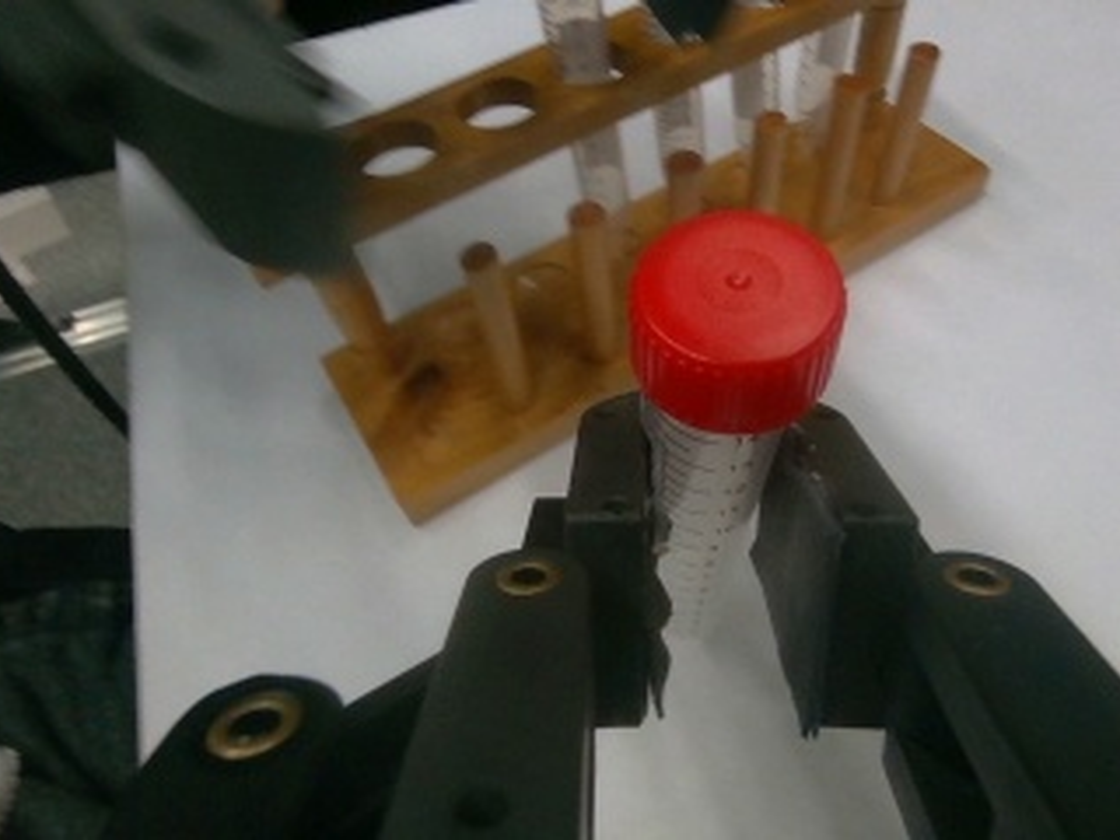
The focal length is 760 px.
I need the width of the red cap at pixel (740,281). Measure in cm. about 1.8 centimetres
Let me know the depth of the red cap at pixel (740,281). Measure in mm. about 66 millimetres
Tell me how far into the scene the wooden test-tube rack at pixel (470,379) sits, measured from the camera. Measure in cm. about 23.7 centimetres
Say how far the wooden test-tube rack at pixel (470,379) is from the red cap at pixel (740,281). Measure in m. about 0.181 metres
